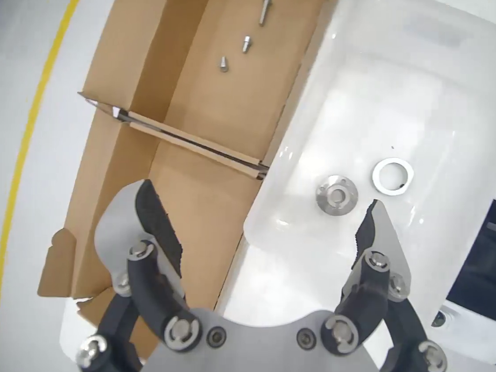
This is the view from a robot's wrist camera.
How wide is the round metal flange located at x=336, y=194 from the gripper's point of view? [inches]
Approx. 2.1 inches.

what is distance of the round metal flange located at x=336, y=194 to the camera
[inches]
Approx. 11.1 inches.

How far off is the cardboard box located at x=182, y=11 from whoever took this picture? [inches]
Approx. 12.1 inches.

